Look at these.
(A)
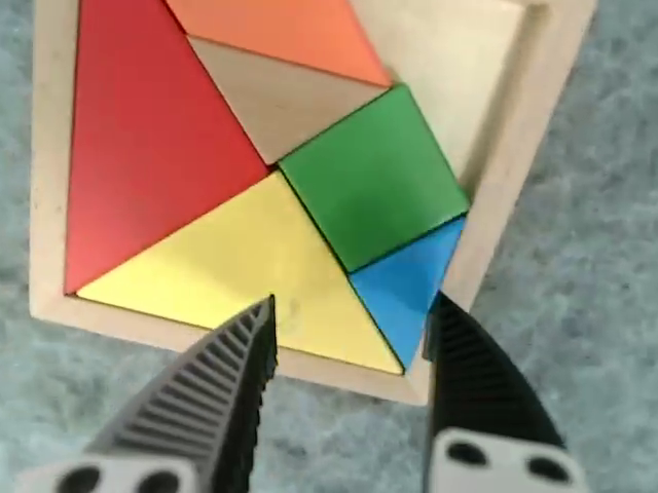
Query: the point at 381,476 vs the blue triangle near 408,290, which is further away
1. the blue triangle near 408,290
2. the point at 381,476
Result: 2. the point at 381,476
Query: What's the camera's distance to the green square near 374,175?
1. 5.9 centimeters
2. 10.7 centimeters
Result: 2. 10.7 centimeters
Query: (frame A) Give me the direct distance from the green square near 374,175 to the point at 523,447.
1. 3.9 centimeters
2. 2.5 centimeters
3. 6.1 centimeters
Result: 3. 6.1 centimeters
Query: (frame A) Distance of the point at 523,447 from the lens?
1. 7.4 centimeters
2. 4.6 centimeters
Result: 1. 7.4 centimeters
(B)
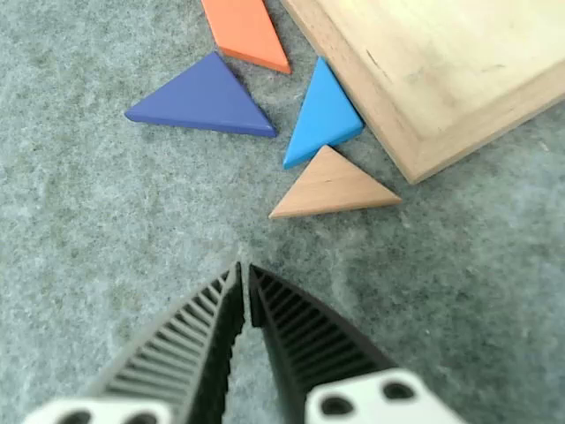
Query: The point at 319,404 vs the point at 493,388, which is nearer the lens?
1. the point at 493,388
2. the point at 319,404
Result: 2. the point at 319,404
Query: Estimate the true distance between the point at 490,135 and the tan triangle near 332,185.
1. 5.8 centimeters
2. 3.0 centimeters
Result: 1. 5.8 centimeters
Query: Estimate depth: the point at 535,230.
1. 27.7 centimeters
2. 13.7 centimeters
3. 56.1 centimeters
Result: 2. 13.7 centimeters
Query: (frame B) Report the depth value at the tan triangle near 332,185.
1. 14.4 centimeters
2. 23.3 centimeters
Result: 1. 14.4 centimeters
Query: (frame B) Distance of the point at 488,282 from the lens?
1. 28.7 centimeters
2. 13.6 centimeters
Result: 2. 13.6 centimeters
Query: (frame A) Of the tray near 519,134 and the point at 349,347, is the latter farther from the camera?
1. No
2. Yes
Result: 2. Yes
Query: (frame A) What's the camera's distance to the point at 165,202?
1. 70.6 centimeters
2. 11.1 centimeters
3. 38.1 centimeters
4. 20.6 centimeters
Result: 2. 11.1 centimeters
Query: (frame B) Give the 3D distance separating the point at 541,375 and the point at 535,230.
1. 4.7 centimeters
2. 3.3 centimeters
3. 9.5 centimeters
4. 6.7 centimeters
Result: 1. 4.7 centimeters
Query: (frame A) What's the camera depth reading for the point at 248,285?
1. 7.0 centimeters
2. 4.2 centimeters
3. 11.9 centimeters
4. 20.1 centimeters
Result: 3. 11.9 centimeters
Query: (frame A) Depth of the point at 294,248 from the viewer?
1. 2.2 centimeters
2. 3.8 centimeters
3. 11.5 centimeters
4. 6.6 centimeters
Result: 3. 11.5 centimeters
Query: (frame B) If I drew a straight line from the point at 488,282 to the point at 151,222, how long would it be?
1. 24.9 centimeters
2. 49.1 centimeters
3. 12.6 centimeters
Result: 3. 12.6 centimeters
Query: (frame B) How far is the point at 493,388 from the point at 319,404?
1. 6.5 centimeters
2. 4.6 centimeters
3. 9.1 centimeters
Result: 3. 9.1 centimeters
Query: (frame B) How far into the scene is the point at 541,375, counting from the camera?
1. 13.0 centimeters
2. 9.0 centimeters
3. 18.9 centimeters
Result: 1. 13.0 centimeters
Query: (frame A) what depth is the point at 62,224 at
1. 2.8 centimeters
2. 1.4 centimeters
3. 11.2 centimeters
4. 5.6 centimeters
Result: 3. 11.2 centimeters
